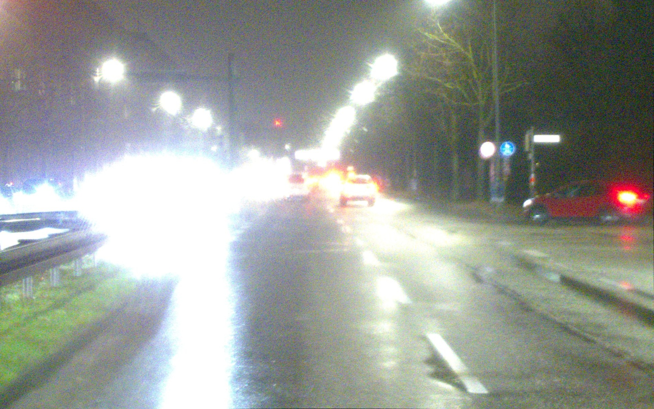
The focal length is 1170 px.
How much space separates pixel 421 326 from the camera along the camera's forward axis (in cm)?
1242

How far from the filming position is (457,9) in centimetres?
5626

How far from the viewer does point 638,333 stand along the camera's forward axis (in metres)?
11.7

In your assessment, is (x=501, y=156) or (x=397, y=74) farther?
(x=397, y=74)

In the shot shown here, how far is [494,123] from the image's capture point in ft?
173

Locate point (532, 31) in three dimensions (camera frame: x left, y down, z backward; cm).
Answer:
(-1040, -843, -5856)

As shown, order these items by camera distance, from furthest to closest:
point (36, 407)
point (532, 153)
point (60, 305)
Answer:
point (532, 153), point (60, 305), point (36, 407)

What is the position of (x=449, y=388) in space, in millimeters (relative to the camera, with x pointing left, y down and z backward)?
(-933, 1393, -8730)

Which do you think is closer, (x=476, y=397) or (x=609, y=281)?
(x=476, y=397)

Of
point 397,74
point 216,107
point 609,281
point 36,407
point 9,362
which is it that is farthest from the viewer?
point 397,74

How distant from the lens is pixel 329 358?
10196 millimetres

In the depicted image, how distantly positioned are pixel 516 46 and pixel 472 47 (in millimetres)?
2314

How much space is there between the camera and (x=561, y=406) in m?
8.08

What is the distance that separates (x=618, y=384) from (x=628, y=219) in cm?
2922

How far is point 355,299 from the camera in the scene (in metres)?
15.0

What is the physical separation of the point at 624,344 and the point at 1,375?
5871mm

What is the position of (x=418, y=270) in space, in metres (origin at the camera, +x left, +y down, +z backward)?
(-1.55, 1.15, -19.27)

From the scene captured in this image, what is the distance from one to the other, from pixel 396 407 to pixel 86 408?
6.93 feet

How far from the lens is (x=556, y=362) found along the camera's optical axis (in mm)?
9947

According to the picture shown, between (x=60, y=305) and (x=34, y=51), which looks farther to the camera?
(x=34, y=51)

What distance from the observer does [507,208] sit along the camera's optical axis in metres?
50.6

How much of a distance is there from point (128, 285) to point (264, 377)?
5.61 metres

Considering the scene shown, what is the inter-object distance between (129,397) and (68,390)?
0.58 meters
